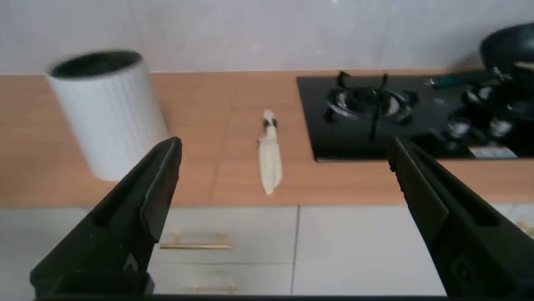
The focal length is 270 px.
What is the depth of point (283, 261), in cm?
60.8
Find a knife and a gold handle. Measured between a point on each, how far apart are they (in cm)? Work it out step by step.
Knife: at (268, 142), depth ≈ 55.7 cm
Gold handle: at (221, 245), depth ≈ 53.8 cm
Offset across the image ≈ 22.3 cm
Depth offset = 55.7 - 53.8 = 1.9 cm
Total distance = √(offset across the image² + depth offset²) = √(22.3² + 1.9²) = 22.4 cm
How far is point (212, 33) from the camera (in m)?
0.84
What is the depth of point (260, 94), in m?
0.77
